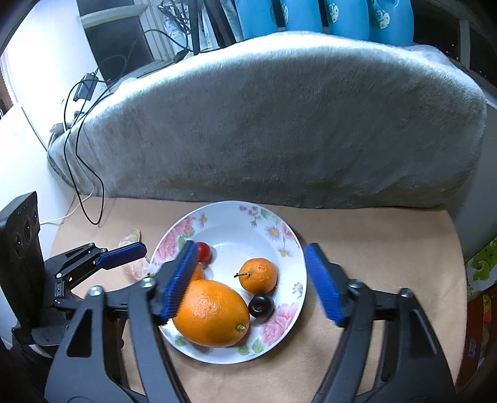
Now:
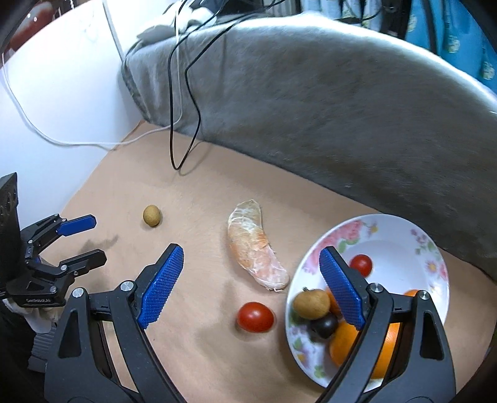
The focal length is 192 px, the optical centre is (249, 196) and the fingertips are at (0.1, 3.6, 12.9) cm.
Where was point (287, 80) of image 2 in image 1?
[115, 144]
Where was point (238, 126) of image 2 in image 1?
[117, 181]
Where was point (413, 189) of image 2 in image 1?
[222, 173]
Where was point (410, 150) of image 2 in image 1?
[189, 149]
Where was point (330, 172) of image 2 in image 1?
[175, 189]
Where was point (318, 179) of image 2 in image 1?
[175, 197]
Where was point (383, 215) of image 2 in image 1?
[210, 205]
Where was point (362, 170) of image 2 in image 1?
[183, 179]
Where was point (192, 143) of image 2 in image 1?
[103, 201]
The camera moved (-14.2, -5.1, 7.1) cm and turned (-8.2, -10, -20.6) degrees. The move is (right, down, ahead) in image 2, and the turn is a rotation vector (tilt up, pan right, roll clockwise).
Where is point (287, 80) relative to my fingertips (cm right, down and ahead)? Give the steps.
In image 1: (115, 144)
Lens distortion: too large to triangulate
Estimated depth ~ 15.1 cm
Right of the camera ~ 3.5 cm
Down from the camera ~ -10.6 cm
From the fingertips = (right, down, depth) - fingertips = (3.5, -10.6, 15.1) - (0.1, 3.6, 12.9) = (3.4, -14.2, 2.2) cm
Between the fingers? no
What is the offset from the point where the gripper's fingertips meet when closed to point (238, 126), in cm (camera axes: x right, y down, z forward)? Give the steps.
In image 1: (117, 181)
Lens distortion: too large to triangulate
Estimated depth ~ 24.6 cm
Right of the camera ~ -1.6 cm
Down from the camera ~ -9.3 cm
From the fingertips = (right, down, depth) - fingertips = (-1.6, -9.3, 24.6) - (0.1, 3.6, 12.9) = (-1.7, -12.9, 11.7) cm
Between the fingers? no
